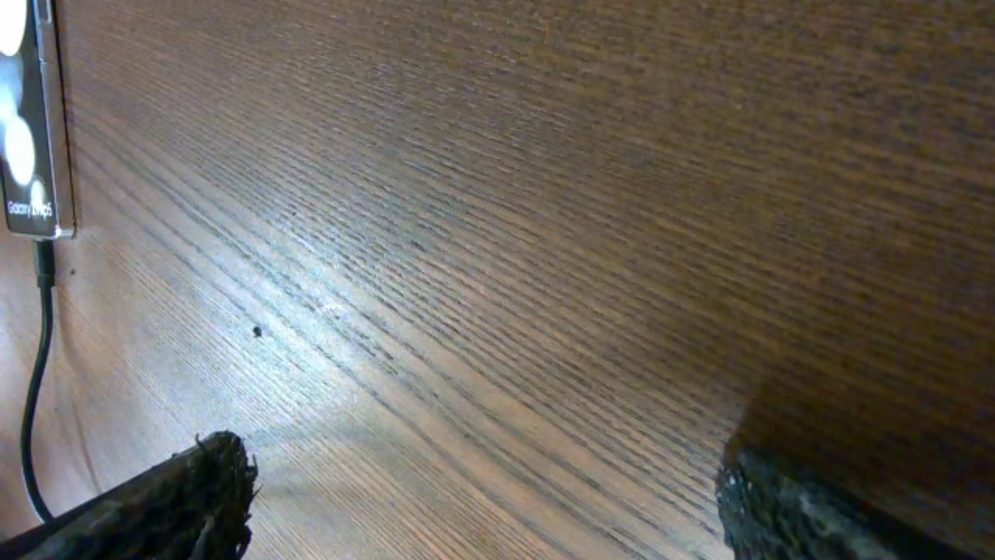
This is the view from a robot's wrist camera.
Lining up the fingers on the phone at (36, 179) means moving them 23.5 cm to the left and 1.1 cm up.
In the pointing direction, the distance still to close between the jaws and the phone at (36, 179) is 18.0 cm.
